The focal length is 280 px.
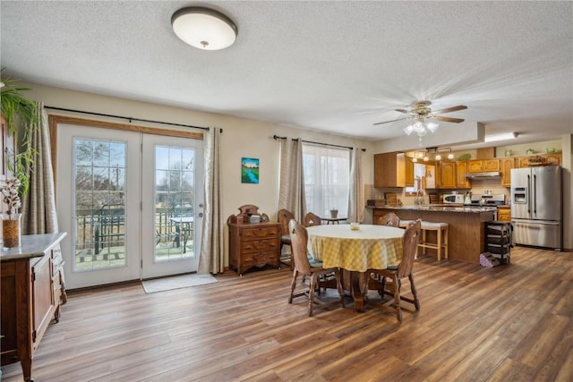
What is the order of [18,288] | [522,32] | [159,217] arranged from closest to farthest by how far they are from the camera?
[18,288] → [522,32] → [159,217]

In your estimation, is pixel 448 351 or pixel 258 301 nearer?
pixel 448 351

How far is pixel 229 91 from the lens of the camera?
3461 mm

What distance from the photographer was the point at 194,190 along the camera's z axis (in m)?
4.28

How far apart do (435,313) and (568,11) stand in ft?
8.78

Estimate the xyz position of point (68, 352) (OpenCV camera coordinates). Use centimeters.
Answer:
(-169, 126, 216)

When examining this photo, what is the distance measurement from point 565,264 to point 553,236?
1.43m

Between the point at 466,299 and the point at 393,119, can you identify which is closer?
the point at 466,299

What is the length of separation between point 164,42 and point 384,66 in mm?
2022

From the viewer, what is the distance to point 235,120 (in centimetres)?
462

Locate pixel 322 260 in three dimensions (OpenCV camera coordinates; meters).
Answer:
(0.38, 0.74, 2.95)

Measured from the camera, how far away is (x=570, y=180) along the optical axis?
5.89 metres

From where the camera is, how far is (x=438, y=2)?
180 centimetres

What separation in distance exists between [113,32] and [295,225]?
7.47 feet

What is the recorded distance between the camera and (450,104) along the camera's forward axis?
12.5 feet

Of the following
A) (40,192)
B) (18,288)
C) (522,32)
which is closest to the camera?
(18,288)

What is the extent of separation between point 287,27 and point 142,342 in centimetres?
278

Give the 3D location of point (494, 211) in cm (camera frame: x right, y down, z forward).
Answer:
(409, 40, 548)

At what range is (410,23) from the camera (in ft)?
6.67

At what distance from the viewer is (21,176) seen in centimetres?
276

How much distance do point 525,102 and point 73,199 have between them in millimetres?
6015

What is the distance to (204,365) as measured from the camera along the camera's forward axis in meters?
2.01

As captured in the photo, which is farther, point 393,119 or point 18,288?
point 393,119
